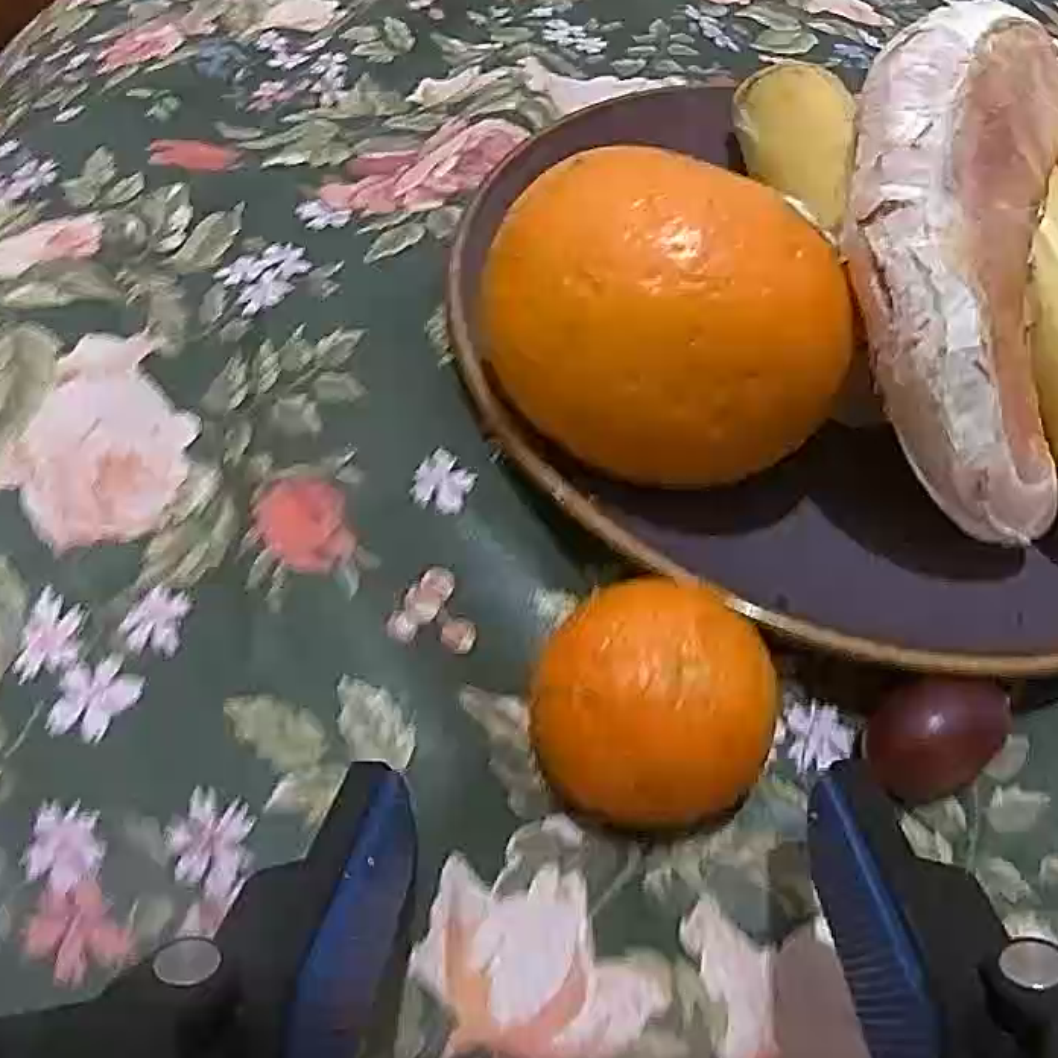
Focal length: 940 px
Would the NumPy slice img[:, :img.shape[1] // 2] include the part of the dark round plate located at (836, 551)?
No.

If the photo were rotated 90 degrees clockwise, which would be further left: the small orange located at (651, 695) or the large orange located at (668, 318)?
The small orange.

